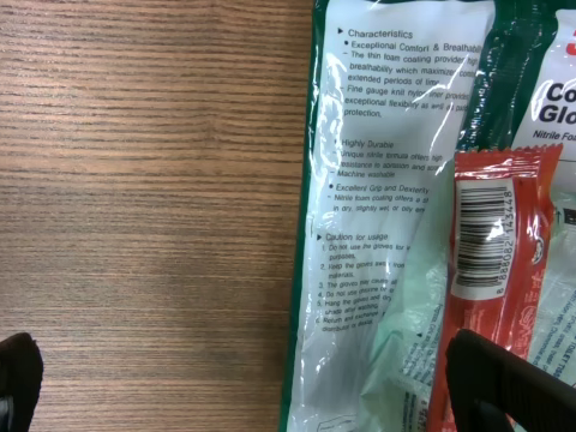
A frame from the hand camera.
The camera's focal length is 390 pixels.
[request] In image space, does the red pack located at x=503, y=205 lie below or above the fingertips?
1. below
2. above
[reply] 2
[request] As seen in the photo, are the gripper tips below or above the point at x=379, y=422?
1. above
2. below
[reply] 1
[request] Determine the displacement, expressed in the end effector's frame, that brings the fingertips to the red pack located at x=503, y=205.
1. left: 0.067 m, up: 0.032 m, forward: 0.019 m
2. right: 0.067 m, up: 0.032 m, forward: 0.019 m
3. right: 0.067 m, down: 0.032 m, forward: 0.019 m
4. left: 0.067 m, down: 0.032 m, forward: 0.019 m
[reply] 2
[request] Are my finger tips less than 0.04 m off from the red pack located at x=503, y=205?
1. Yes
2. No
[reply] 2
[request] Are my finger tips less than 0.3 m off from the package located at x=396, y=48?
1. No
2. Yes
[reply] 2
